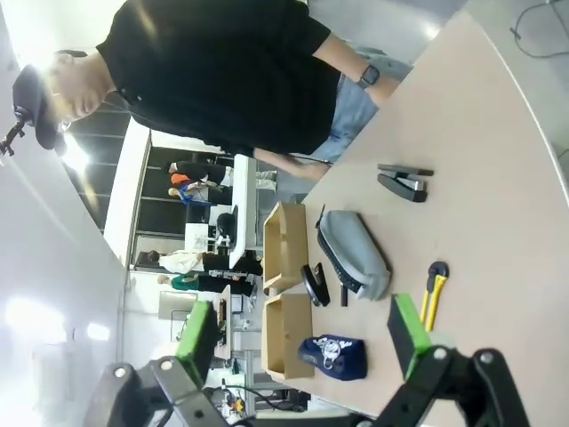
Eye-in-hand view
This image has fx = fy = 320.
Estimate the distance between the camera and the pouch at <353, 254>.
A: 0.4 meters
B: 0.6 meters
B
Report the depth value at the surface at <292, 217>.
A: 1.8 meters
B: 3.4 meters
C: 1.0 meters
C
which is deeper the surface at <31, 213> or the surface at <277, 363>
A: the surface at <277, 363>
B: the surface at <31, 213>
B
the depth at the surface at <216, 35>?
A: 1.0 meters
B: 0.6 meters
B
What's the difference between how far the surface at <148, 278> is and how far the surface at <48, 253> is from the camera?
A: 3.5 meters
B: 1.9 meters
A
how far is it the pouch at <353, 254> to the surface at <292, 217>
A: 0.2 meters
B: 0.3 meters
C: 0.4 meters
C
